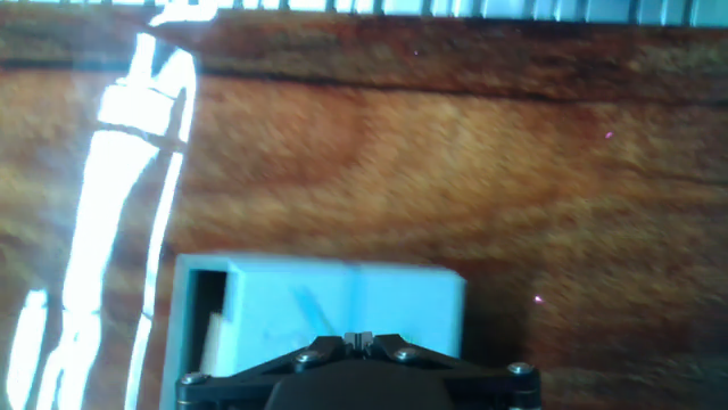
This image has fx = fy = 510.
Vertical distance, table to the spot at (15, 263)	0 mm
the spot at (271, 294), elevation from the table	94 mm
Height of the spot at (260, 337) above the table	96 mm
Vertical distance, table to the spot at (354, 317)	81 mm
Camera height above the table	414 mm
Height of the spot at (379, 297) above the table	76 mm
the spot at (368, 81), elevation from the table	0 mm
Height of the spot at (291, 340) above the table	91 mm
